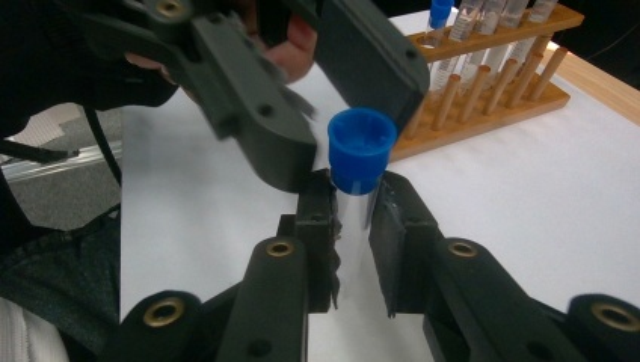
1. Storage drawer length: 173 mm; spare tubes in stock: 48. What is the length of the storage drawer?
173 mm
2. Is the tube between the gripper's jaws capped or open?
It is capped.
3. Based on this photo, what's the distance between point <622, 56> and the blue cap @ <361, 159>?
I'd say 1.616 meters.
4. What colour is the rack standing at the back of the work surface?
The rack is light brown.
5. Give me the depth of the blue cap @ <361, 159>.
Looks like 0.067 meters.
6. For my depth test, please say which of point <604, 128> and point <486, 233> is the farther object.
Farther: point <604, 128>
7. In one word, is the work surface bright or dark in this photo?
Bright
